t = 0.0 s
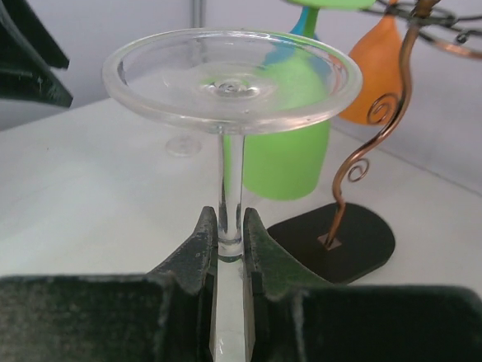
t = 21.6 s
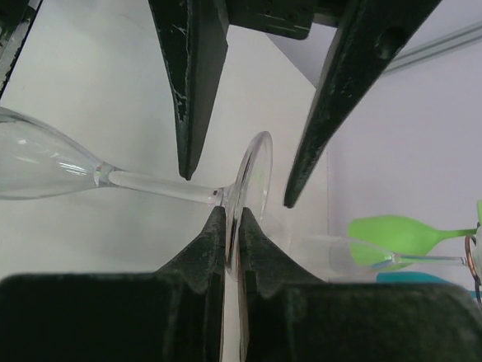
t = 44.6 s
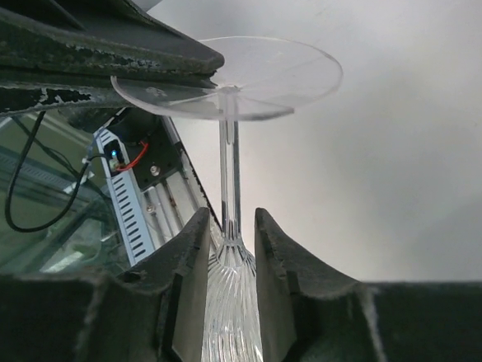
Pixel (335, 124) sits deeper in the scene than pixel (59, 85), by three hundred fourteen millimetres.
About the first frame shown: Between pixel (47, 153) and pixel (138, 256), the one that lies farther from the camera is pixel (47, 153).
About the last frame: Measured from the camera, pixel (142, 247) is four hundred twenty-five millimetres away.
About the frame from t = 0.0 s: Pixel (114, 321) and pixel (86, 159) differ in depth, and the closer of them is pixel (114, 321).
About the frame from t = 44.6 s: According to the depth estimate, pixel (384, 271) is three hundred twenty millimetres from the camera.
